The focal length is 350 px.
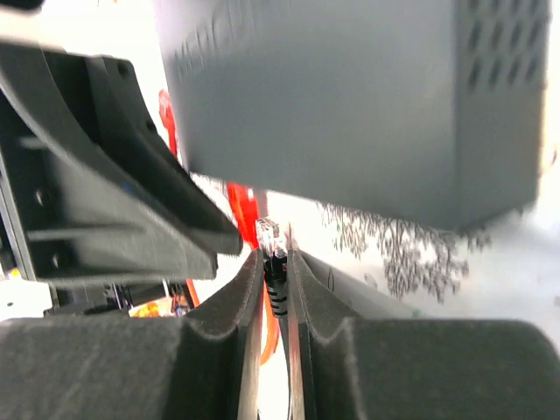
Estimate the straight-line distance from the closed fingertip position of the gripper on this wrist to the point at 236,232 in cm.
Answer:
2.8

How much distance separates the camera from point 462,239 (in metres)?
0.078

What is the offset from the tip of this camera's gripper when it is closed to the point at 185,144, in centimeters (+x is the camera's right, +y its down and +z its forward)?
(-4.3, -5.2, 1.2)

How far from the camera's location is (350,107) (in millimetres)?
67

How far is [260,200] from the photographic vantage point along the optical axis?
6.52 inches

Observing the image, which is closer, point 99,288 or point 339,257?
point 339,257

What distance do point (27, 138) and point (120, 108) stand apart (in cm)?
4.4

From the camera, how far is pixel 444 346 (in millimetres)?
32

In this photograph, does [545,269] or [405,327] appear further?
[545,269]

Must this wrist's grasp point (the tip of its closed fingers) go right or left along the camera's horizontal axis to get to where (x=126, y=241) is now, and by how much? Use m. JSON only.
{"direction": "left", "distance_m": 0.065}

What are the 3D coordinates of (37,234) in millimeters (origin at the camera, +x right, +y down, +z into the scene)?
(-101, 8, 142)

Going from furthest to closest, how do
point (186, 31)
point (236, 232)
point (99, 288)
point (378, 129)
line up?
1. point (99, 288)
2. point (236, 232)
3. point (186, 31)
4. point (378, 129)

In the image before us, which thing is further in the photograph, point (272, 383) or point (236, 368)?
point (272, 383)

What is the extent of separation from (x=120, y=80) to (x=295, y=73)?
0.132 metres

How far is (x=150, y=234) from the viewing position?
0.468 ft

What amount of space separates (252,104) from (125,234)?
85mm

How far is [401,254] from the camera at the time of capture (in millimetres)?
96

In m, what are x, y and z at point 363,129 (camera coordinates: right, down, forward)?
(0.016, -0.016, 0.066)

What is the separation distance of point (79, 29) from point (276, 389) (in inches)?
22.03

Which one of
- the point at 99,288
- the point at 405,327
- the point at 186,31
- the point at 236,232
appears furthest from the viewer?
the point at 99,288

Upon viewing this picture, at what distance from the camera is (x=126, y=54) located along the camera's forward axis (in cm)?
38.1

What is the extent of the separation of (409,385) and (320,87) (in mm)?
59

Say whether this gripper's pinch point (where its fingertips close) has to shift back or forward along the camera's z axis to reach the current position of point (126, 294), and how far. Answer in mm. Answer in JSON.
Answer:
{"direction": "forward", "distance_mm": 282}

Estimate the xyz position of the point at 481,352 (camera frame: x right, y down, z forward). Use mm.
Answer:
(19, 13, 32)

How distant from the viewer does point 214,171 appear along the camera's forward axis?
0.139 m

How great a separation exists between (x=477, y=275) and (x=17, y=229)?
16.6 cm

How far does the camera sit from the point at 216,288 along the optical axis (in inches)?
11.29
